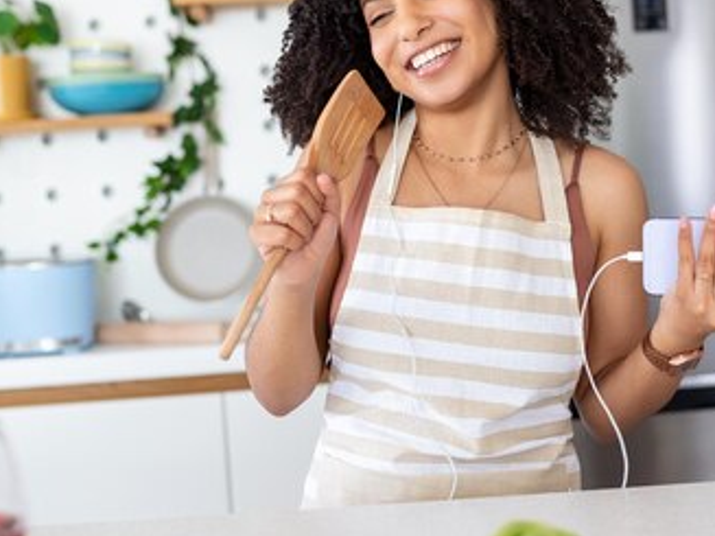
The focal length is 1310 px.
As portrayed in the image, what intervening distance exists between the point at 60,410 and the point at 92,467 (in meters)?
0.13

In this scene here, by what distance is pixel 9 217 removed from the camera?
10.2ft

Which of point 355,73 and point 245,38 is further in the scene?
point 245,38

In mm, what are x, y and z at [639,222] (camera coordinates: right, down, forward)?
(362, -59, 1675)

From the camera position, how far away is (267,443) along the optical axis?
2.69 m

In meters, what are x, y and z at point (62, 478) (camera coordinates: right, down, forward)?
(-0.59, 0.42, 2.68)

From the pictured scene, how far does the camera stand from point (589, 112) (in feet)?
5.85

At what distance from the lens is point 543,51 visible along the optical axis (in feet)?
5.64

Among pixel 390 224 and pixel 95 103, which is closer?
pixel 390 224

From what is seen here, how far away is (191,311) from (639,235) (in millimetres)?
1620

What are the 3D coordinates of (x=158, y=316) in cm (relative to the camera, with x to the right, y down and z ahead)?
(-47, 11, 312)

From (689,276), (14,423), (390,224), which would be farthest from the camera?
(14,423)

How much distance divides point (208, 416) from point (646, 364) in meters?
1.29

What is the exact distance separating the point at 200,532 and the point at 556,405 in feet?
1.61

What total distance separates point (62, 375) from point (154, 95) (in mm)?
687

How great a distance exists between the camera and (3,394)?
8.78 ft

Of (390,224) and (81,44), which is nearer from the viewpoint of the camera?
(390,224)

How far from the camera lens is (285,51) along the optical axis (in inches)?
72.9

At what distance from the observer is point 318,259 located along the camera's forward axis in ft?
4.92

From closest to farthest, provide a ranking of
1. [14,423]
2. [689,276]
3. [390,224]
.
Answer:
[689,276]
[390,224]
[14,423]

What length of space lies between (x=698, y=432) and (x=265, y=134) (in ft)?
3.93

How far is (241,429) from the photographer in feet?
8.78

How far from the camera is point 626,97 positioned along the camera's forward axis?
272 cm
